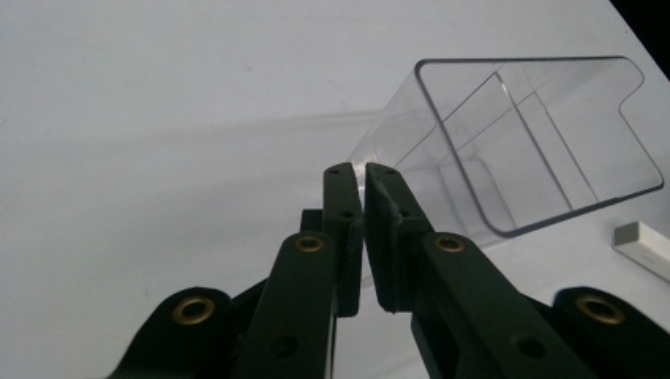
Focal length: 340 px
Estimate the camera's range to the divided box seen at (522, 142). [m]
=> It's about 0.191 meters away.
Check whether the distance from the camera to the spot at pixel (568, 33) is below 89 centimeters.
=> Yep.
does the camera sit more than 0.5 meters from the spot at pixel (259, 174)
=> Nope.
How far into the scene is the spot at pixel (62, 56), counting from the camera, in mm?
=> Roughly 178 millimeters.
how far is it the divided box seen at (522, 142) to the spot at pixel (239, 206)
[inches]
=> About 6.3 inches, straight-line.
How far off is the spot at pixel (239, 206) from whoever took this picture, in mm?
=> The depth is 177 millimeters.
